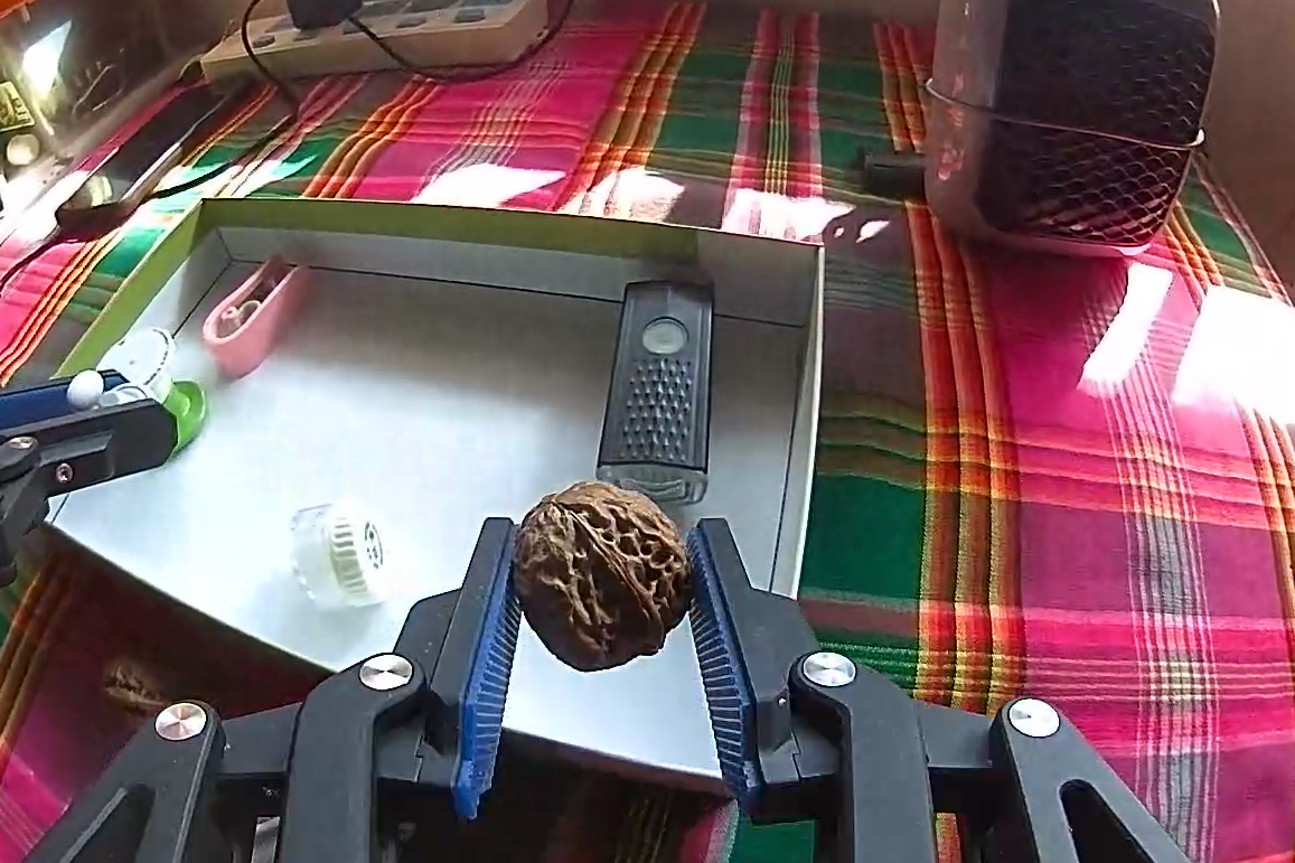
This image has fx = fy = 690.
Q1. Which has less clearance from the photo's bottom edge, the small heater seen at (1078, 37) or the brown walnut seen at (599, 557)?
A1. the brown walnut

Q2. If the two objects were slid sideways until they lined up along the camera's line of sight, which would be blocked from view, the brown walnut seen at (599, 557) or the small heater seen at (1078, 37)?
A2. the small heater

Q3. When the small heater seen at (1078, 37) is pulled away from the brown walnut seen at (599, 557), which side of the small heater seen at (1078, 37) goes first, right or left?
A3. right

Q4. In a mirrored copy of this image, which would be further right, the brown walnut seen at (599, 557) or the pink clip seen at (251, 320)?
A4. the pink clip

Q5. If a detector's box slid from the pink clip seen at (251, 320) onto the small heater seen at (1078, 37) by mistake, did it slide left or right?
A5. right

